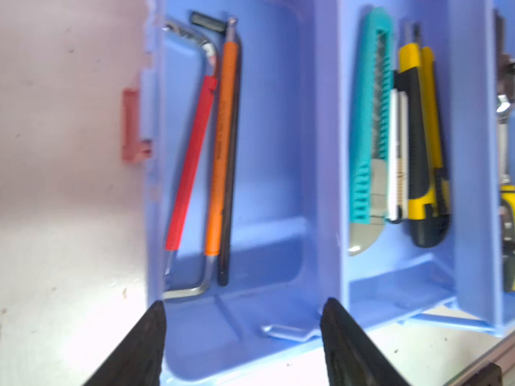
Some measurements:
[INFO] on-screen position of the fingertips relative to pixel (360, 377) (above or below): Above
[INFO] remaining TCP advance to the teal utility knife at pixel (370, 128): 9.5 cm
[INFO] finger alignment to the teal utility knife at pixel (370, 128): Right 8.4 cm, up 3.9 cm
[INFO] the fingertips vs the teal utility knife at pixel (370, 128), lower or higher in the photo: Lower
